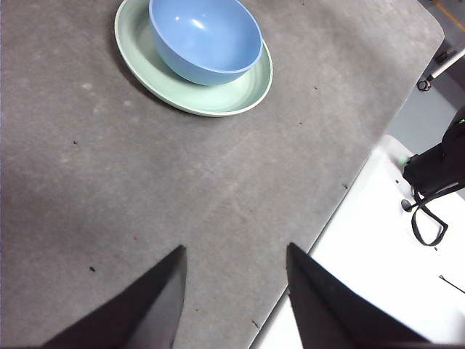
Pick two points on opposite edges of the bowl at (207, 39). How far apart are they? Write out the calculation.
True size ≈ 13.0 cm
Edge pixels: (155, 42), (261, 42)
Size in the image = 261 − 155 = 106 px
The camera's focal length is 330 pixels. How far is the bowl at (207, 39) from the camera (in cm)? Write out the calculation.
Depth = focal length × true size ÷ size in the image = 330 × 13.0 ÷ 106 = 40.5 cm
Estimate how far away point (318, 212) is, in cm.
40.8
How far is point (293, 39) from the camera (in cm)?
53.2
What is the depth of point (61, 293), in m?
0.266
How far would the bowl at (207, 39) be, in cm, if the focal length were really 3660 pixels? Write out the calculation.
Depth = focal length × true size ÷ size in the image = 3660 × 13.0 ÷ 106 = 448.9 cm
